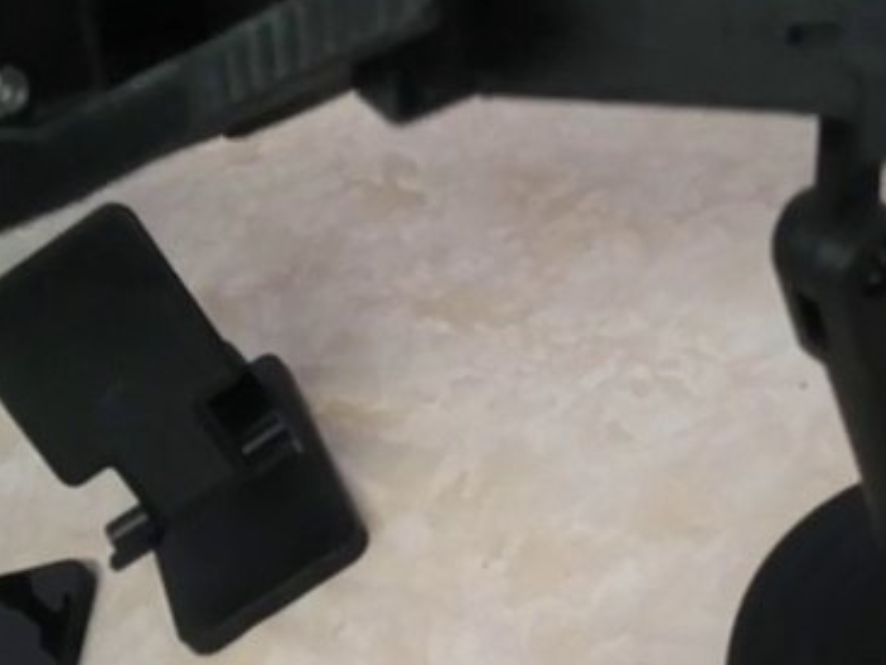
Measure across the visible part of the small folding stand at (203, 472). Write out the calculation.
Physical span ≈ 13.3 cm
Edges: (47, 248), (291, 599)
Span in the image = √((291 − 47)² + (599 − 248)²) = 427 px
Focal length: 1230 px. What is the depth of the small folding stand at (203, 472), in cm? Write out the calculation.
Distance = focal length × physical span ÷ span in the image = 1230 × 13.3 ÷ 427 = 38.3 cm
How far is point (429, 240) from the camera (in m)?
0.488
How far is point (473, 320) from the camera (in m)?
0.445
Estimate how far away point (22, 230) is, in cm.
64.9
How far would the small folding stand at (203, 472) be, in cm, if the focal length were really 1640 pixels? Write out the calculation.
Distance = focal length × physical span ÷ span in the image = 1640 × 13.3 ÷ 427 = 51.1 cm
